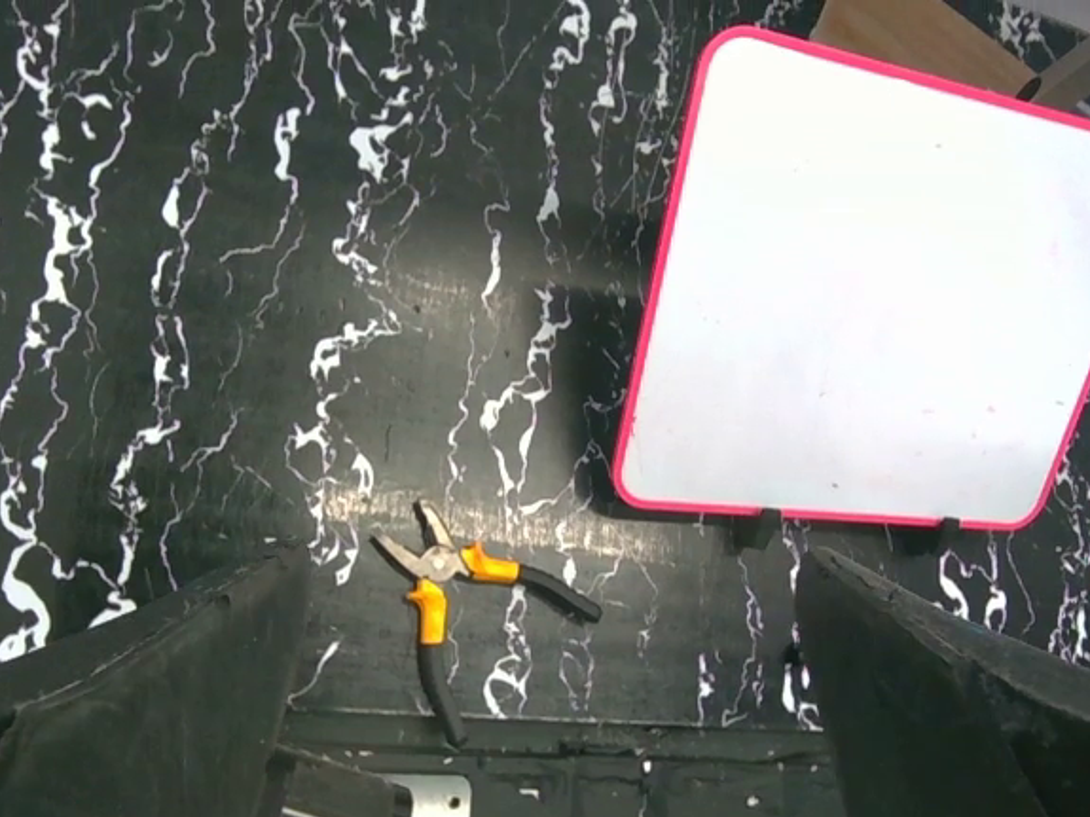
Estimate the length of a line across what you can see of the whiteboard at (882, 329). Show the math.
Real size ≈ 27.6 cm
Endpoints: (836, 517), (945, 81)
Size in pixels = √((945 − 836)² + (517 − 81)²) = 449 px
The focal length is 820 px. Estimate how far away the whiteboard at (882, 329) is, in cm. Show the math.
Depth = focal length × real size ÷ size in pixels = 820 × 27.6 ÷ 449 = 50.4 cm
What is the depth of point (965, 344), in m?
0.54
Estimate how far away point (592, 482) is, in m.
0.54
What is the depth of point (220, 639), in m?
0.11
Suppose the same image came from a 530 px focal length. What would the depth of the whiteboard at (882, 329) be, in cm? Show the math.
Depth = focal length × real size ÷ size in pixels = 530 × 27.6 ÷ 449 = 32.6 cm
